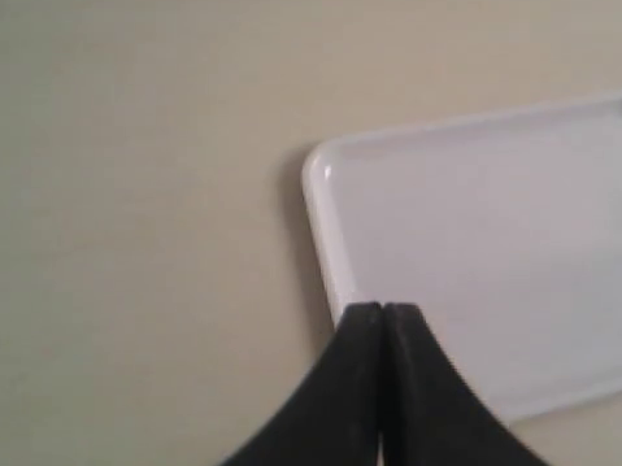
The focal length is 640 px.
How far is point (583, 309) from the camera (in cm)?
38.9
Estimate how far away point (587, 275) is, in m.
0.399
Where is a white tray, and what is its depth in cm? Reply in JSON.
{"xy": [553, 235], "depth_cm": 40.8}
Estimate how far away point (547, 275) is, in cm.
39.6
